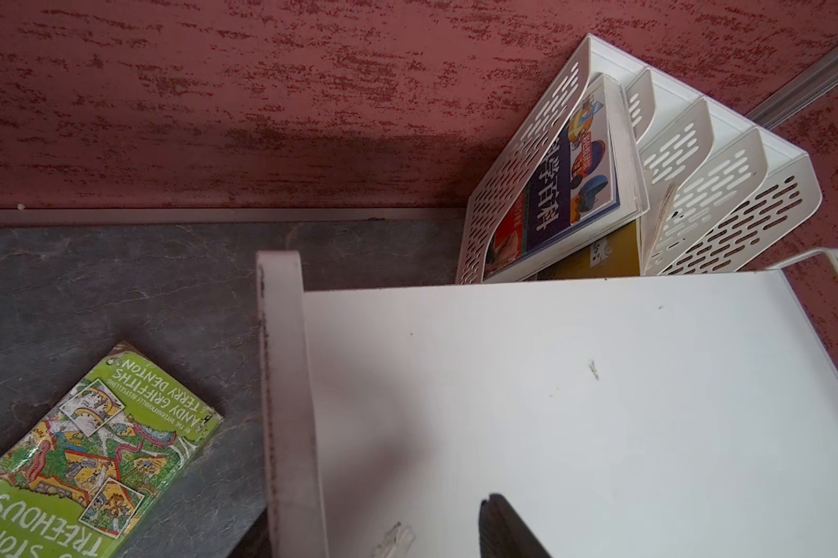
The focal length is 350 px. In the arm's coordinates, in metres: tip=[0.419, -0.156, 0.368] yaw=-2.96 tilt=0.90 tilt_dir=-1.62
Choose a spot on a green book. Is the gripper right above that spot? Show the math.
Green book: at (39, 523)
Going straight down, the gripper lands at: (379, 509)
Error right in the picture ≈ -0.232 m
Error up in the picture ≈ -0.032 m
Picture right, in the arm's axes = (cos(yaw), sin(yaw)) = (cos(-2.96), sin(-2.96)) = (-0.984, -0.181)
Picture up, in the arm's axes = (-sin(yaw), cos(yaw)) = (0.181, -0.984)
Move = error right × picture right + error up × picture up = -0.232 × (-0.984, -0.181) + (-0.032) × (0.181, -0.984) = (0.222, 0.073) m
Goal = tip + move = (0.419, -0.156) + (0.222, 0.073) = (0.641, -0.083) m
Length of the move = √(0.222² + 0.073²) = 0.234 m
Lined up (within 0.02 m)? 0.234 ≥ 0.02, so no
